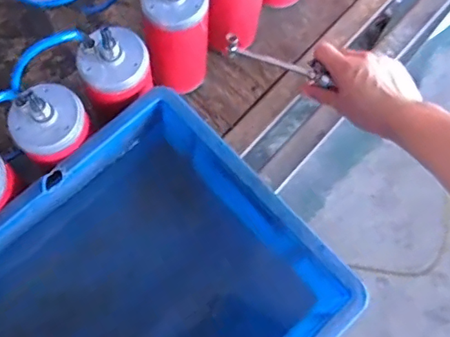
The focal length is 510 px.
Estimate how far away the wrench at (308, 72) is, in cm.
64.9
